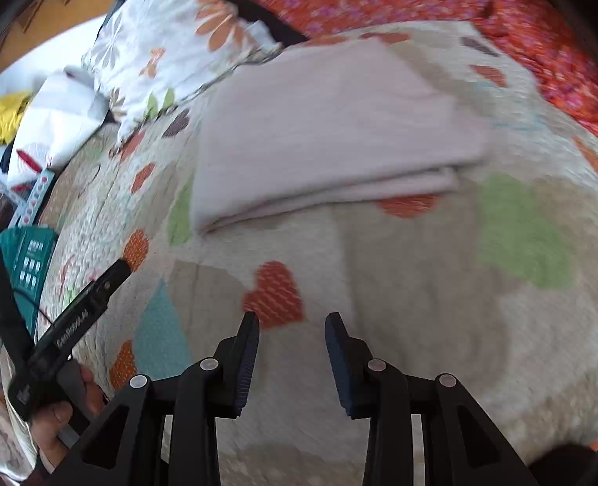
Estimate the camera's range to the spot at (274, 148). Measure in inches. about 6.4 inches
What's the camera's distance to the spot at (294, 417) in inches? about 4.2 inches
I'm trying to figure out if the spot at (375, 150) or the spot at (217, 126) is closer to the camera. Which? the spot at (375, 150)
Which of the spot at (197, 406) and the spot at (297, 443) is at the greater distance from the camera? the spot at (297, 443)
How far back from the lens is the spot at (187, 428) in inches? about 1.7 inches
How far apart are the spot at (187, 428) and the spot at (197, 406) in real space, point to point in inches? about 0.3 inches
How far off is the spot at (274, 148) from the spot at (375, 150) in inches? about 2.7 inches
